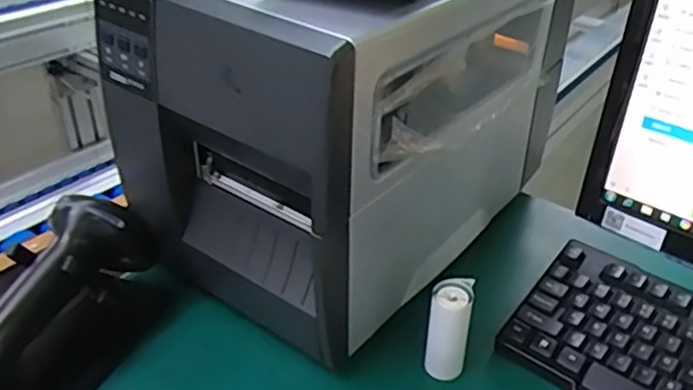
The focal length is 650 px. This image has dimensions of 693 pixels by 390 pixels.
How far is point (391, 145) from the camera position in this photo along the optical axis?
449mm

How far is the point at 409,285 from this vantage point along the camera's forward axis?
1.985 feet

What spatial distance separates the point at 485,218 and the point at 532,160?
0.126 metres

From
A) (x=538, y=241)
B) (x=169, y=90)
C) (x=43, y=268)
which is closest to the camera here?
(x=169, y=90)

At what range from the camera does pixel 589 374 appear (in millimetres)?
514

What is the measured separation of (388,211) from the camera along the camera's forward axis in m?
0.514

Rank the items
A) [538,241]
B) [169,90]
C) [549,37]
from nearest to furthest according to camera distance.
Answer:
[169,90], [549,37], [538,241]

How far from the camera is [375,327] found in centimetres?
58.2

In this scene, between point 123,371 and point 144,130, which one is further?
point 144,130

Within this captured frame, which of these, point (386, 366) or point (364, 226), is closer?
point (364, 226)

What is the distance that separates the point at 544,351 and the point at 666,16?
0.282m

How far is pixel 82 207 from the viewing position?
0.617m

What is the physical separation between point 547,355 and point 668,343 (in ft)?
0.324

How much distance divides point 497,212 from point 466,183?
5.34 inches

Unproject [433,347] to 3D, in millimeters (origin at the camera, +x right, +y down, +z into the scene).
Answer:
(71, 124, 531)

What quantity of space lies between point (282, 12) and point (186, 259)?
29.9 centimetres

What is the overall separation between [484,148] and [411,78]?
19.5 centimetres

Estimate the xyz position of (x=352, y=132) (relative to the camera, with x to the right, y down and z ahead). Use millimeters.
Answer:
(4, -40, 419)

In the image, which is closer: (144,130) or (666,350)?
(666,350)

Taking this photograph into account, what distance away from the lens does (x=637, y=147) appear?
53.2 centimetres

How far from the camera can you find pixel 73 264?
1.867 feet

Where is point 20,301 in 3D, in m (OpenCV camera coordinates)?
(-0.263, 0.086, 0.551)

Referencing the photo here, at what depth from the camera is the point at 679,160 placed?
1.674 ft
